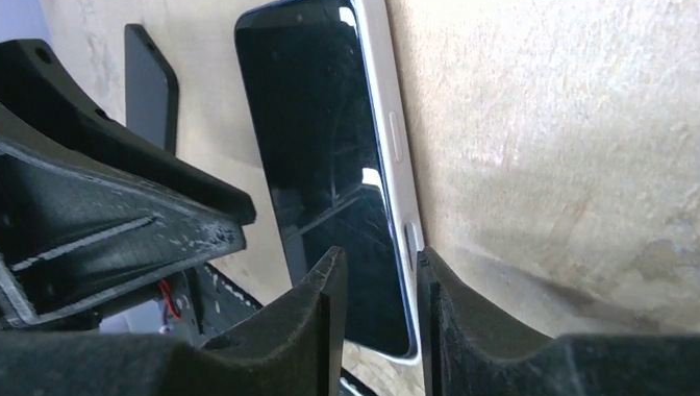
pixel (93,60)/pixel (673,124) farther from lens: pixel (93,60)
pixel (154,13) z-depth: 30.8 cm
pixel (495,156) distance from viewpoint: 13.7 cm
